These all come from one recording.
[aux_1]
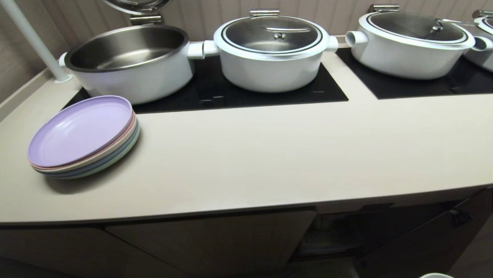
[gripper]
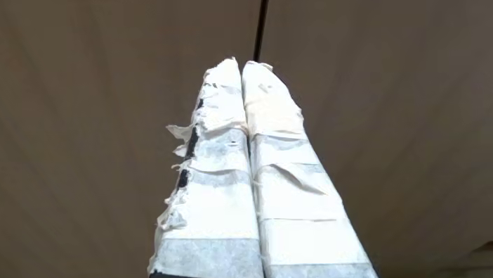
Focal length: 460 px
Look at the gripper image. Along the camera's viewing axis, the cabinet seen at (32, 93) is 271 mm out.
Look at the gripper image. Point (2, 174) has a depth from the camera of 368 mm.
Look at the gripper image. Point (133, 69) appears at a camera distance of 262 mm.
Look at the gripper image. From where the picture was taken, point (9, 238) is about 518 mm away.
